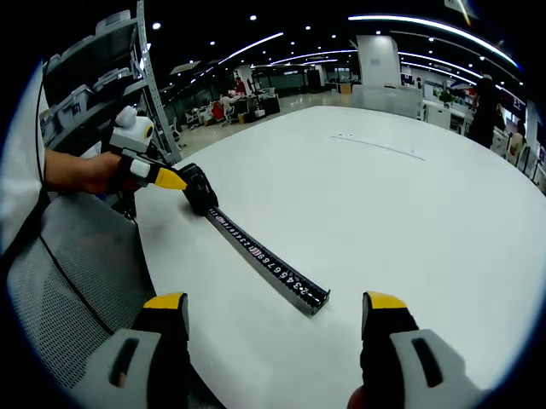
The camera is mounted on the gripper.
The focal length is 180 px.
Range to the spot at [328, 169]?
35.8 cm
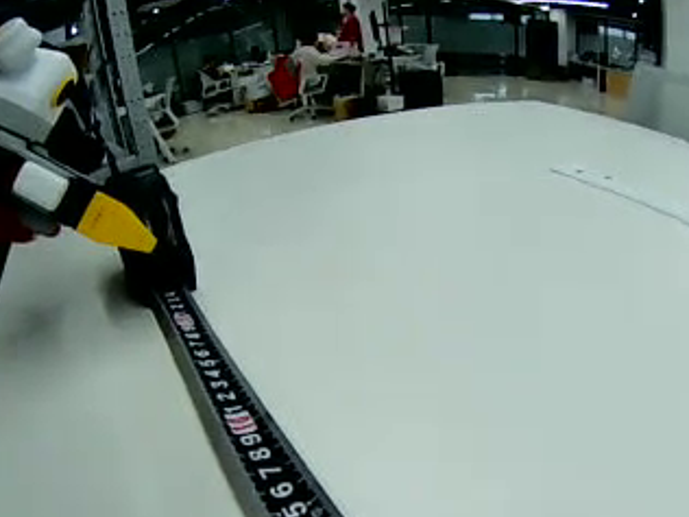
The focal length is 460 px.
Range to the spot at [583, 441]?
16.1 cm
